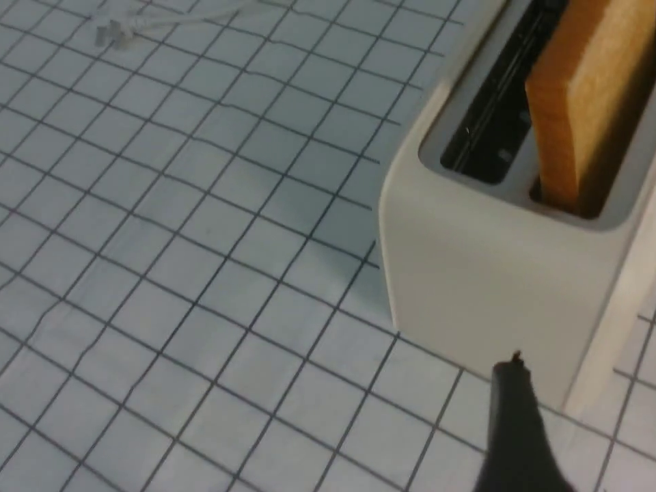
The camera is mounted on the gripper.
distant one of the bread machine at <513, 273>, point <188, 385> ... Point <188, 385>.
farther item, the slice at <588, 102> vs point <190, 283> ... Point <190, 283>.
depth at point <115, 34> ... 64.5cm.
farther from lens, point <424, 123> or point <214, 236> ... Point <214, 236>.
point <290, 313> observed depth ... 44.2cm.
